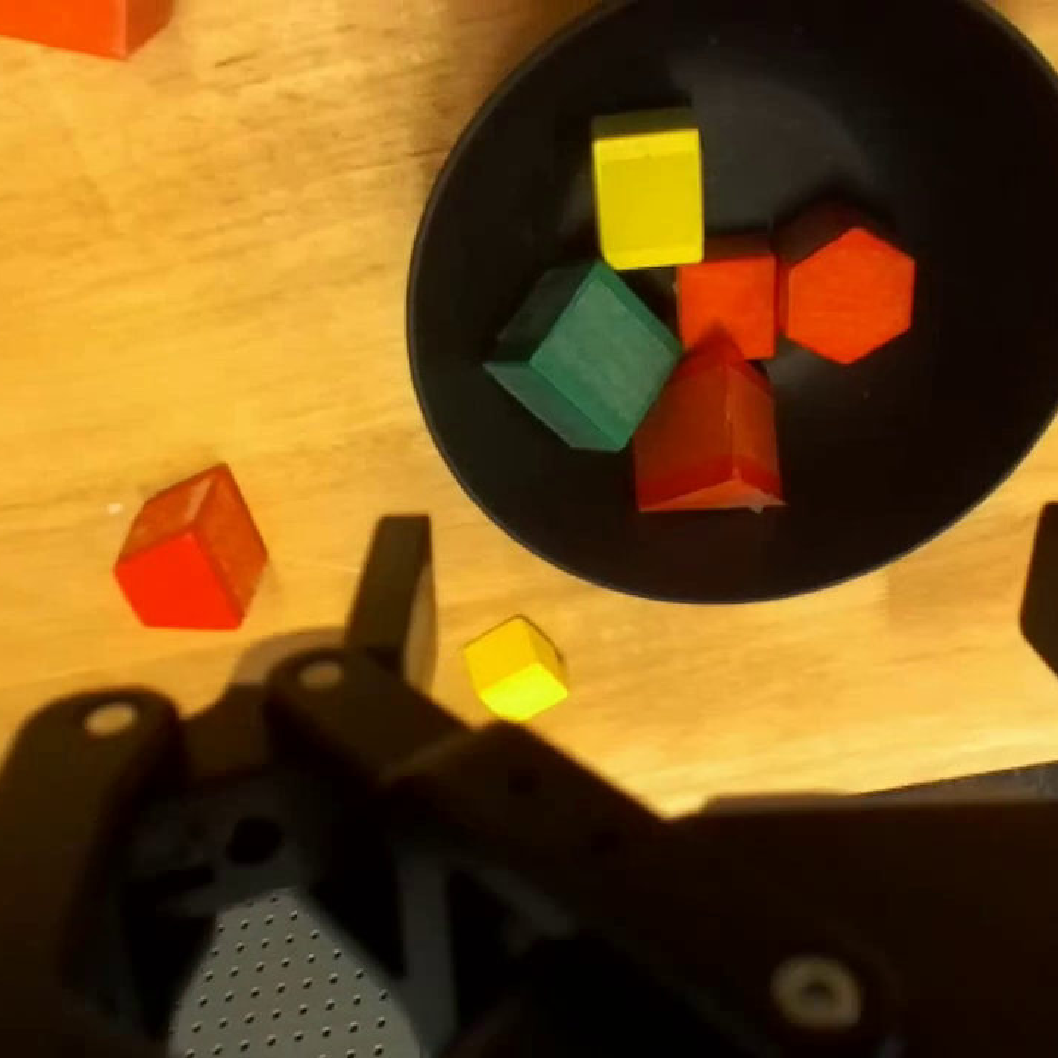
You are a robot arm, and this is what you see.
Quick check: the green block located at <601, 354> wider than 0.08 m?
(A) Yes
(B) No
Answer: (B) No
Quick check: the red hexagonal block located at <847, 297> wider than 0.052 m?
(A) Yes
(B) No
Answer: (B) No
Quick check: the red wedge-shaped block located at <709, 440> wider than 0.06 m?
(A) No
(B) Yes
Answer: (A) No
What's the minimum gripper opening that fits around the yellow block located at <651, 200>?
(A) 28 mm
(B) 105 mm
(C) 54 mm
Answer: (A) 28 mm
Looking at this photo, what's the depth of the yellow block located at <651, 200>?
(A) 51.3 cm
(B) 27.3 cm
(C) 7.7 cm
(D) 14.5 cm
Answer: (B) 27.3 cm
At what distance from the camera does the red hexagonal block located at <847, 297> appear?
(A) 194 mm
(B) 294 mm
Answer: (B) 294 mm
